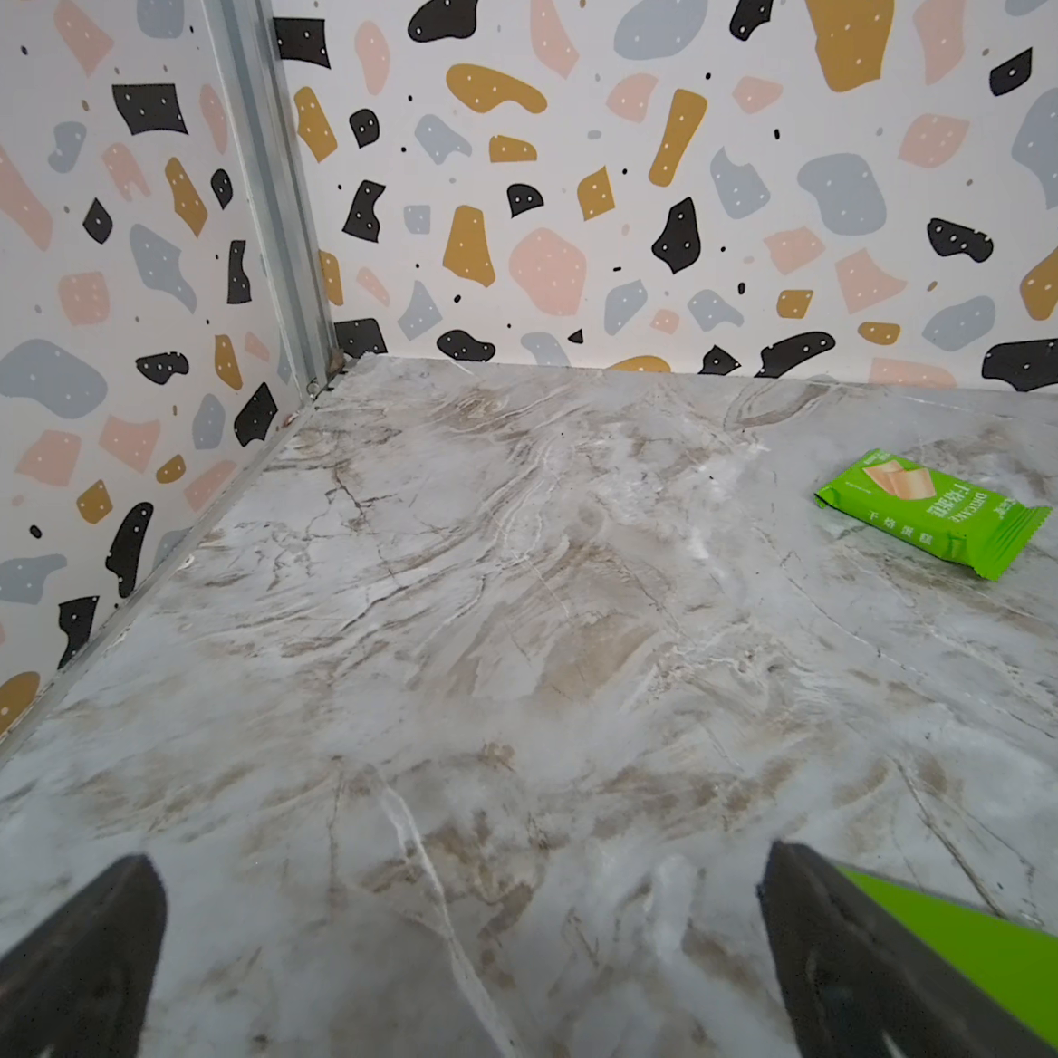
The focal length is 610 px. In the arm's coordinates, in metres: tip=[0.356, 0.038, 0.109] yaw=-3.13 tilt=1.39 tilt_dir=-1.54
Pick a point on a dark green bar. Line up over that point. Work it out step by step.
Dark green bar: at (1000, 959)
Going straight down, the gripper lands: below the picture
Offset right in the picture ≈ 0.133 m
Offset up in the picture ≈ 0.019 m
Picture right, in the arm's axes = (cos(yaw), sin(yaw)) = (cos(-3.13), sin(-3.13)) = (-1.000, -0.012)
Picture up, in the arm's axes = (-sin(yaw), cos(yaw)) = (0.012, -1.000)
Move = offset right × picture right + offset up × picture up = 0.133 × (-1.000, -0.012) + 0.019 × (0.012, -1.000) = (-0.133, -0.021) m
New position = tip + move = (0.356, 0.038) + (-0.133, -0.021) = (0.223, 0.017) m
Distance to move = √((-0.133)² + (-0.021)²) = 0.135 m
Lined up before moving (within 0.02 m)? 0.135 ≥ 0.02, so no
